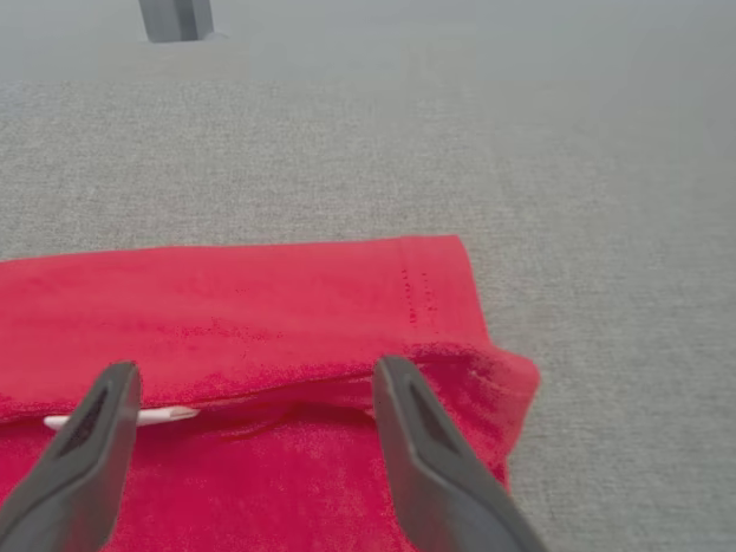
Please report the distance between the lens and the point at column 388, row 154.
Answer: It's 23.1 cm away.
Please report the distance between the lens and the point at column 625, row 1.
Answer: It's 61.0 cm away.
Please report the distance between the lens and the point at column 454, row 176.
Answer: It's 22.1 cm away.
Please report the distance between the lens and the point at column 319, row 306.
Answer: It's 16.0 cm away.
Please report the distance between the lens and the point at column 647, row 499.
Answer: It's 14.1 cm away.
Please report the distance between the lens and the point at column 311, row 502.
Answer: It's 13.0 cm away.
